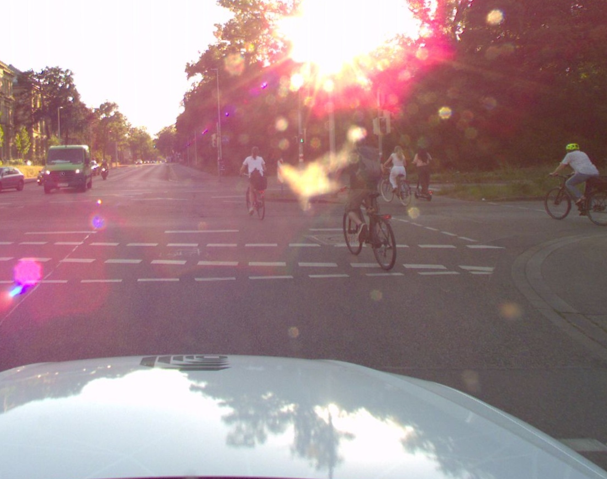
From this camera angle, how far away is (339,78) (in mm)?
35575

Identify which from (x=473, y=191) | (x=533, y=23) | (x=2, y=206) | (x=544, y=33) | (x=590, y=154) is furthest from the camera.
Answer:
(x=533, y=23)

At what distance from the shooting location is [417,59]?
44.2 metres

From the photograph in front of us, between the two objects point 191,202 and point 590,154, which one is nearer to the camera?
point 590,154

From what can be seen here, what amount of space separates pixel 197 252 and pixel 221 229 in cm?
272

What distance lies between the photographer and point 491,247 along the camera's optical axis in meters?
9.57

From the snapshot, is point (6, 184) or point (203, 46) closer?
point (6, 184)

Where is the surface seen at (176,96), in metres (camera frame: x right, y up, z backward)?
(-11.16, 12.25, -45.00)

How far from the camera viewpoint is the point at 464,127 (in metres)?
43.7

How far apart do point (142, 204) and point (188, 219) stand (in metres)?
4.41

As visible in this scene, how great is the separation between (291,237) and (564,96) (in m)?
29.9

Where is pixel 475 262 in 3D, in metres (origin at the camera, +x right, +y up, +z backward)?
(2.29, -0.26, -8.46)

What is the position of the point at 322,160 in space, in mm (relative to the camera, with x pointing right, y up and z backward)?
(1088, 5481, -38424)

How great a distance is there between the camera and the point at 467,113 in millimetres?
34880

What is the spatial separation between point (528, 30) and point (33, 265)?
35104 mm

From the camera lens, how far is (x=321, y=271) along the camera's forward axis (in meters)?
7.49

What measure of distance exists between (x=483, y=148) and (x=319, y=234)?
1318 inches

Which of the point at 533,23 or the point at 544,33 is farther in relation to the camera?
the point at 533,23

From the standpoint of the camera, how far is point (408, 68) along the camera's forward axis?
4968 centimetres

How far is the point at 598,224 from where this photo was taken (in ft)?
41.5

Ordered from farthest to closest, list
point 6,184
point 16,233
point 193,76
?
1. point 193,76
2. point 6,184
3. point 16,233

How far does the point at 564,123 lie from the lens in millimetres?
36934

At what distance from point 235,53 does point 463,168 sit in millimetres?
19335
